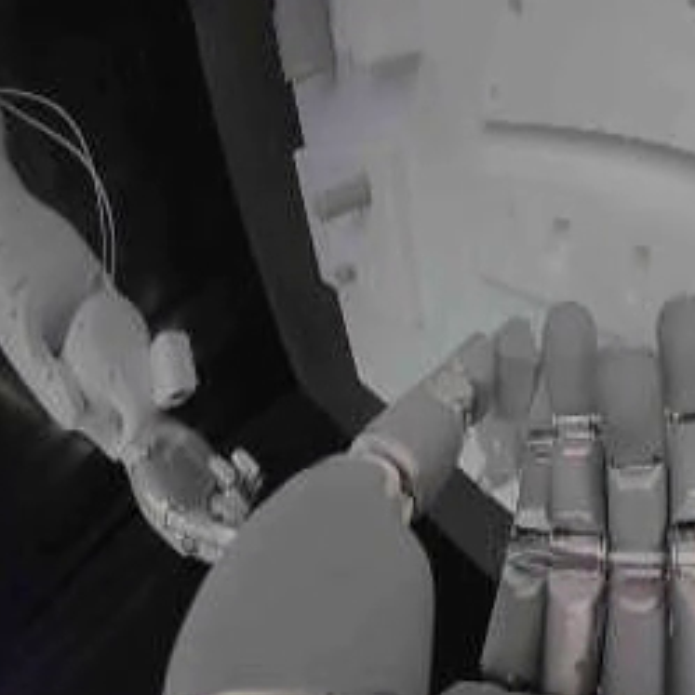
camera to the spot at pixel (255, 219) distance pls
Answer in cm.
60.7 centimeters.
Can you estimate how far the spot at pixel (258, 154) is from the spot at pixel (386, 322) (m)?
0.285 meters.
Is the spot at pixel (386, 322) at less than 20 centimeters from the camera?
No.
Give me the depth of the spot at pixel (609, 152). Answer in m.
0.118 meters.
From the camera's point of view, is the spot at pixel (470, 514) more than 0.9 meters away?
No.
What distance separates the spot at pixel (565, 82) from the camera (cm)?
12.0 centimeters.
